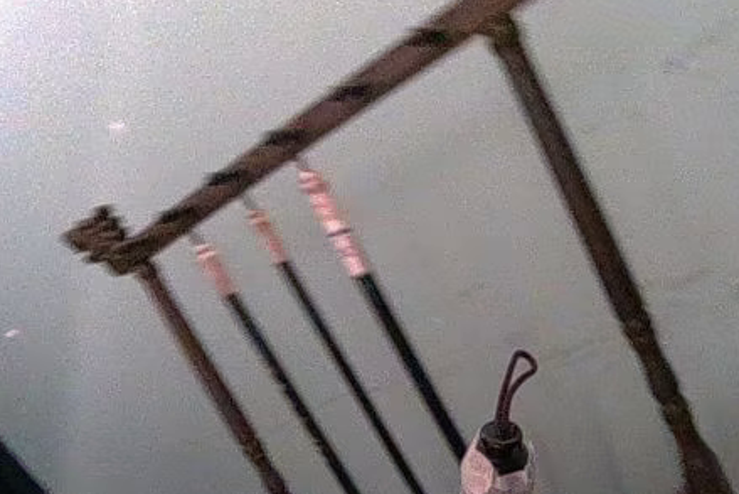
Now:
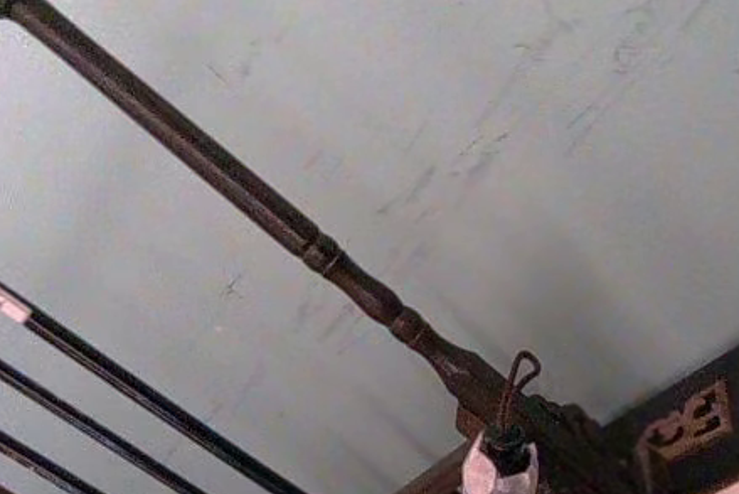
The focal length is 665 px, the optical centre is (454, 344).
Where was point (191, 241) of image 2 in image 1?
[454, 241]
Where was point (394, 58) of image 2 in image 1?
[726, 170]
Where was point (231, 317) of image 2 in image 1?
[452, 315]
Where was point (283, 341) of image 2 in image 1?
[487, 353]
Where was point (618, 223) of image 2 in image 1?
out of view
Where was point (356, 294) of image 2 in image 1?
[651, 369]
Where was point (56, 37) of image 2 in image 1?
[526, 82]
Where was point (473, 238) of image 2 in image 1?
[711, 342]
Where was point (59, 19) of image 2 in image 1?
[534, 68]
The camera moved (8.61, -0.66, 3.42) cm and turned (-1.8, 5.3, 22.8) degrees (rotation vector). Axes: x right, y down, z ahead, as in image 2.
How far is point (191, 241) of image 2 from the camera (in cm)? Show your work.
In image 1: (454, 241)
Lens distortion: small
Corrected for the turn = (454, 241) rotated by (1.8, -5.3, -22.8) degrees = (349, 240)
Parallax in x = 349 - 191 = 158 px
Pixels from centre = 349 - 454 = -105 px
Depth = (focal length * move right - pixels from centre * move ahead) / parallax = (665 * 8.61 - (-105) * 3.42) / 158 = (5725.65 - (-359.1)) / 158 = 6084.75 / 158 = 38.5 cm
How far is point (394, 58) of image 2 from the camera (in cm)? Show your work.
In image 1: (726, 170)
Lens distortion: small
Corrected for the turn = (726, 170) rotated by (1.8, -5.3, -22.8) degrees = (571, 74)
Parallax in x = 571 - 394 = 177 px
Pixels from centre = 571 - 454 = 117 px
Depth = (focal length * move right - pixels from centre * move ahead) / parallax = (665 * 8.61 - 117 * 3.42) / 177 = (5725.65 - 400.14) / 177 = 5325.51 / 177 = 30.1 cm
